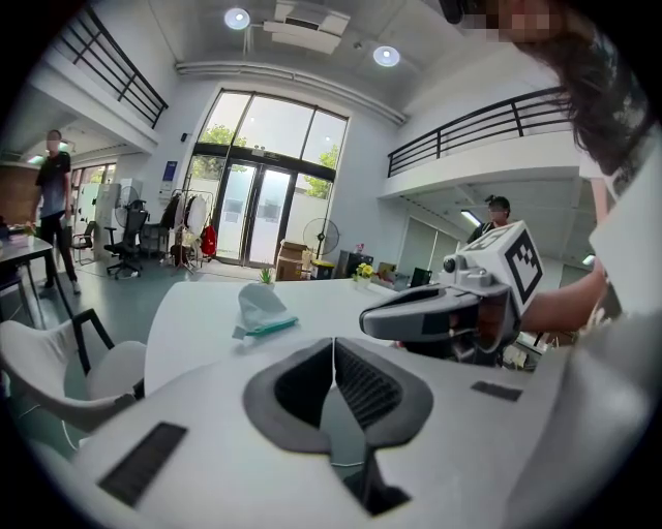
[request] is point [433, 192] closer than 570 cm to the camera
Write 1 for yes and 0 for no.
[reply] 1
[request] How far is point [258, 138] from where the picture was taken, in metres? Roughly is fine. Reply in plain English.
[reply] The camera sees point [258, 138] at a depth of 2.79 m.
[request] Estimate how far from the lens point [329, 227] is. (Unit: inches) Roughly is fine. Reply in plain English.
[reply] In camera coordinates, point [329, 227] has a depth of 134 in.
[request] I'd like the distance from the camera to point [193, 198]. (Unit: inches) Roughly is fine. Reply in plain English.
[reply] Relative to the camera, point [193, 198] sits at a depth of 90 in.
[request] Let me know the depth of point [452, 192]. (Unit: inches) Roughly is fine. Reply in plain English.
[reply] Point [452, 192] is at a depth of 101 in.
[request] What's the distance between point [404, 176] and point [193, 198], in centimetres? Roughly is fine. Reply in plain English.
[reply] Going straight from point [404, 176] to point [193, 198] covers 433 cm.
